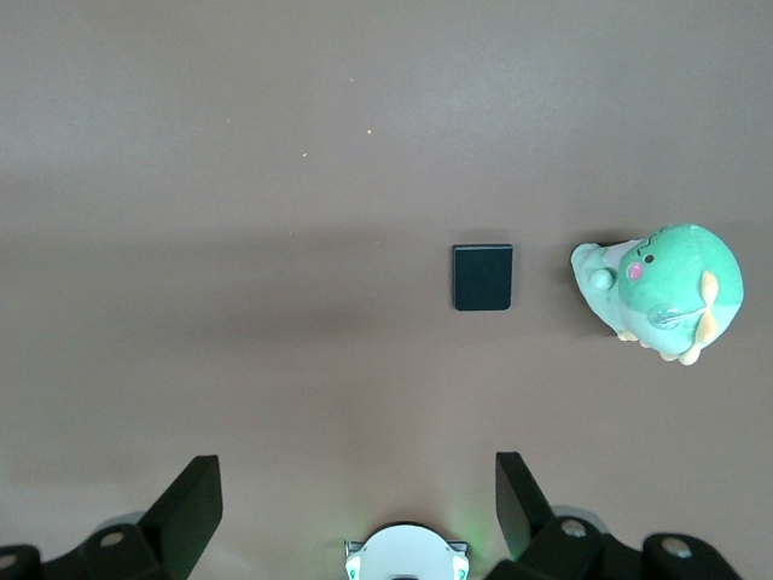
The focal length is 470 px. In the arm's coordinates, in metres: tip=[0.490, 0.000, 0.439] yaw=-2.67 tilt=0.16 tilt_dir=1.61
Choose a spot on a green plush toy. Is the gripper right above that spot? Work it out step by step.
Green plush toy: at (667, 290)
Where the gripper would land: (400, 248)
Gap right in the picture ≈ 0.245 m
Gap up in the picture ≈ -0.010 m
Picture right, in the arm's axes = (cos(yaw), sin(yaw)) = (cos(-2.67), sin(-2.67)) = (-0.891, -0.454)
Picture up, in the arm's axes = (-sin(yaw), cos(yaw)) = (0.454, -0.891)
Move = gap right × picture right + gap up × picture up = 0.245 × (-0.891, -0.454) + (-0.010) × (0.454, -0.891) = (-0.223, -0.102) m
New position = tip + move = (0.490, 0.000) + (-0.223, -0.102) = (0.267, -0.102) m
Length of the move = √((-0.223)² + (-0.102)²) = 0.245 m
Lined up (within 0.02 m)? 0.245 ≥ 0.02, so no
